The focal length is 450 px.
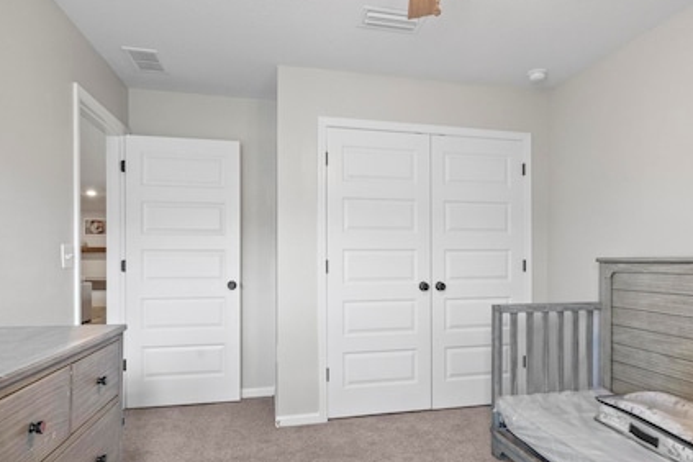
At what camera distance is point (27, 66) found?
2.12 metres

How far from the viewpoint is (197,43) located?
2.84 m

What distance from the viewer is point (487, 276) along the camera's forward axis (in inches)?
132

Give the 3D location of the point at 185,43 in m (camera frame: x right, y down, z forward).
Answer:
(-0.95, -1.12, 2.84)

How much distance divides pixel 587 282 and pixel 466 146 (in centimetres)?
131

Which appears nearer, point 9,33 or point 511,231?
point 9,33

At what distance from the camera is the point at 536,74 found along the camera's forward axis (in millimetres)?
3104

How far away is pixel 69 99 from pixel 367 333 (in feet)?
7.40

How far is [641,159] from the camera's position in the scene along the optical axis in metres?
2.55

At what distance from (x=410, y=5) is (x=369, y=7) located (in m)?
0.59

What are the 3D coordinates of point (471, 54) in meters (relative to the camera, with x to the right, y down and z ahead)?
(0.81, -1.13, 2.88)

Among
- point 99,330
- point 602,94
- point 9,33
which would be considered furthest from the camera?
point 602,94

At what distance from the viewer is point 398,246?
3244mm

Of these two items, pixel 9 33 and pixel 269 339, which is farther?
pixel 269 339

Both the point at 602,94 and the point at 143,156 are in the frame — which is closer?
the point at 602,94

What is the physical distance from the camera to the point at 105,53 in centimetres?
301

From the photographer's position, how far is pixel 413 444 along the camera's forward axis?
2.64m

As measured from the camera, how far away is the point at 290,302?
3.10 meters

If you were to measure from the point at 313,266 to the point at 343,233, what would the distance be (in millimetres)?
308

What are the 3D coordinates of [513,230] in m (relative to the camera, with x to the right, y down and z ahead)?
(1.31, 0.00, 3.41)

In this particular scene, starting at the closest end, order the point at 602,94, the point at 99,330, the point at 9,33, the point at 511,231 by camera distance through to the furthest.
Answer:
the point at 99,330, the point at 9,33, the point at 602,94, the point at 511,231

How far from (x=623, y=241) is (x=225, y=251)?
9.23 ft

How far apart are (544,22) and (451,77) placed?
2.87ft
